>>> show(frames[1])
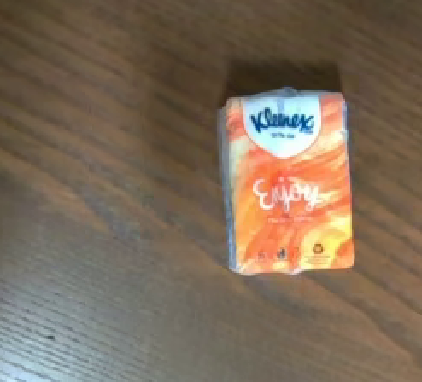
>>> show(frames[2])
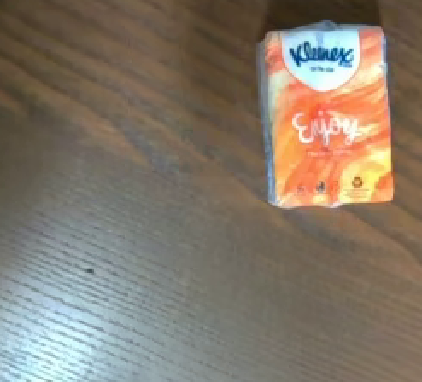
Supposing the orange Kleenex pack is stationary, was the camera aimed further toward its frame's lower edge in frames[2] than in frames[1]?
yes
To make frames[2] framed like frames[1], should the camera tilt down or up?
up
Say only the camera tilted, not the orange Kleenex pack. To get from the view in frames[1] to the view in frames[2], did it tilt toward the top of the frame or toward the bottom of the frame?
toward the bottom of the frame
